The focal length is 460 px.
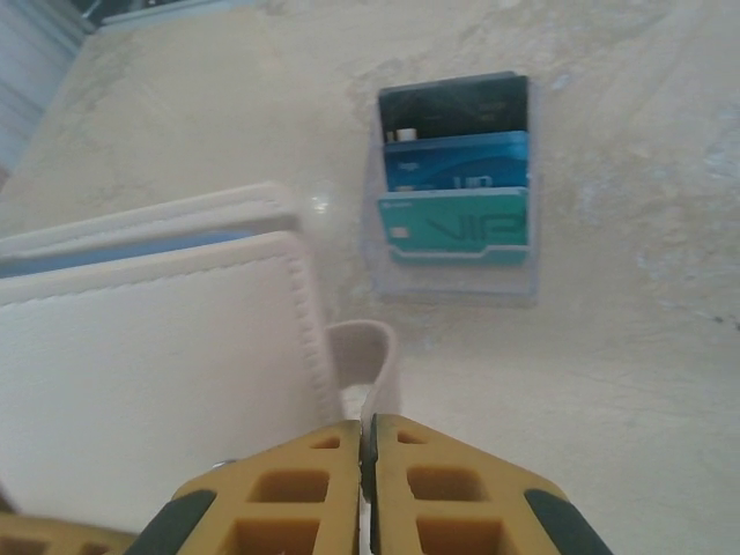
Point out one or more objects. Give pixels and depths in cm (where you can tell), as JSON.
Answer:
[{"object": "clear stand", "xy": [457, 279]}, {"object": "blue card", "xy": [457, 161], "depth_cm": 27.3}, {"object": "black card", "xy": [451, 110], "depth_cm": 27.8}, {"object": "teal card", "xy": [457, 227], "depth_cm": 27.8}]

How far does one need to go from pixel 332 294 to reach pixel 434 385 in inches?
3.92

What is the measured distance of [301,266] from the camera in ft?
0.263

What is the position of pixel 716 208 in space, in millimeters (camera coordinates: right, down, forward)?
(203, -38, 263)

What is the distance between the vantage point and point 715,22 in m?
0.309

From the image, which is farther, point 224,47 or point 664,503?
point 224,47

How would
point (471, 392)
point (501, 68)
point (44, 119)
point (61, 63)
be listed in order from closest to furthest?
1. point (471, 392)
2. point (501, 68)
3. point (44, 119)
4. point (61, 63)

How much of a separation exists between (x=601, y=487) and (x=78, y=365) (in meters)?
0.245

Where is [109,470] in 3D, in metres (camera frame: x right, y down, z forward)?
(-0.056, 0.043, 0.099)

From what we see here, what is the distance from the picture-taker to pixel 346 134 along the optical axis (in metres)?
0.388

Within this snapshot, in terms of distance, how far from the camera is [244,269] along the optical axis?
0.080 meters

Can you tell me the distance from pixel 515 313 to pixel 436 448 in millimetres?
218

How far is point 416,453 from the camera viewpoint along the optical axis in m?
0.075

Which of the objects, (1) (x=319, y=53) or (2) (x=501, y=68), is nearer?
(2) (x=501, y=68)

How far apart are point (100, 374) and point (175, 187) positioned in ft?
1.282

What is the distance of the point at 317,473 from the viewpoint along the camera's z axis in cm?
7.1

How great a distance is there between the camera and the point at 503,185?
267mm

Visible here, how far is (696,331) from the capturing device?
0.797ft
